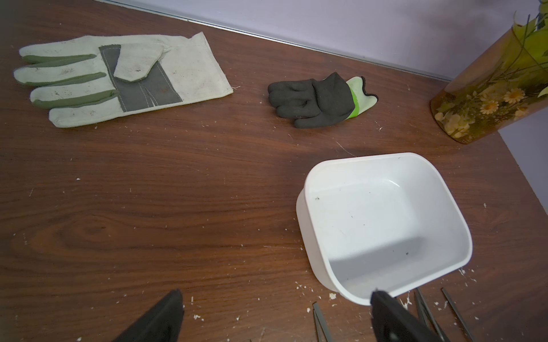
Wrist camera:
Query: Determine the left-right offset of the box seen at 379,225 from the fingertips.
Result: 0.173 m to the right
Query: How far ahead of the fingertips, in the direction they point, is the box seen at 379,225?
Result: 0.191 m
